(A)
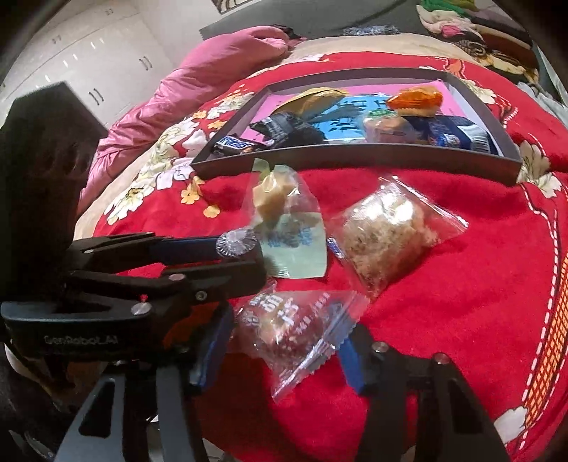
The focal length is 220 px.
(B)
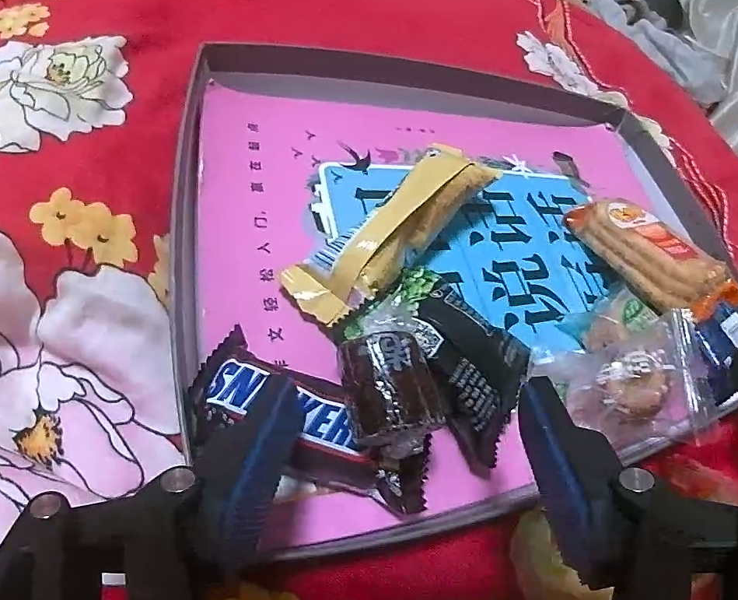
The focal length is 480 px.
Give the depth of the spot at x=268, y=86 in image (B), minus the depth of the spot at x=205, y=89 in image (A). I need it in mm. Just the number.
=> -345
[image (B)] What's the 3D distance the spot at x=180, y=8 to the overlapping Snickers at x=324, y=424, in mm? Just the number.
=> 287
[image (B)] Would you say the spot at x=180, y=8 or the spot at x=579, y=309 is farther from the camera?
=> spot at x=180, y=8
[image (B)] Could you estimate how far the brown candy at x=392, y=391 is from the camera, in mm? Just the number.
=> 127
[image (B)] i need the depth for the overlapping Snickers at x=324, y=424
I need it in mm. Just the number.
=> 138
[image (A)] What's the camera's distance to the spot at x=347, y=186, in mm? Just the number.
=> 138
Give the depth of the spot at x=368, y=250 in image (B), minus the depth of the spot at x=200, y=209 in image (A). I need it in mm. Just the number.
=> -35
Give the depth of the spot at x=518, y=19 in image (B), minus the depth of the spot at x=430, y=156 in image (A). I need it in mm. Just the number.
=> 320
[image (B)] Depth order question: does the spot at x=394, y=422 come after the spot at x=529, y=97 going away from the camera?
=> No.
